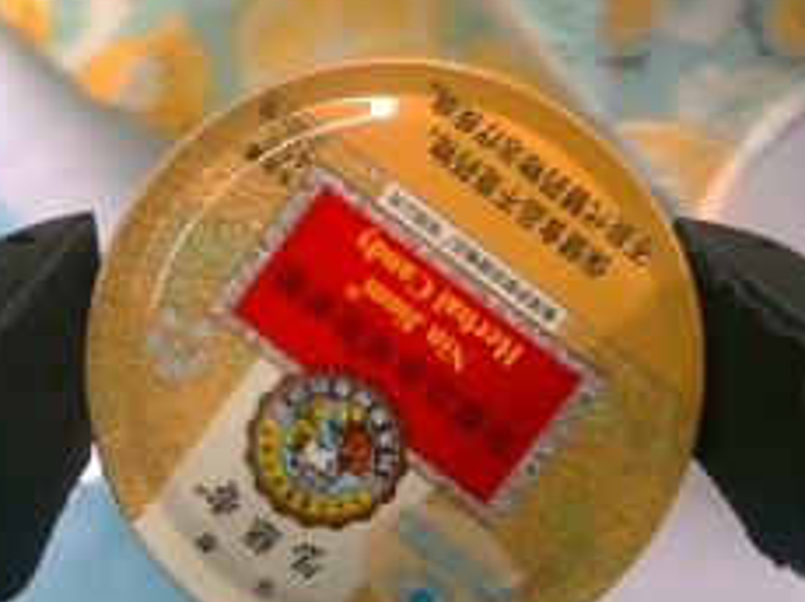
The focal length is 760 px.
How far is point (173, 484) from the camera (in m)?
0.080
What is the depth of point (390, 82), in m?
0.078
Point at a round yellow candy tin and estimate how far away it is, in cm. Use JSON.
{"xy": [393, 330], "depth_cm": 7.8}
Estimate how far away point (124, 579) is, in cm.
18.9
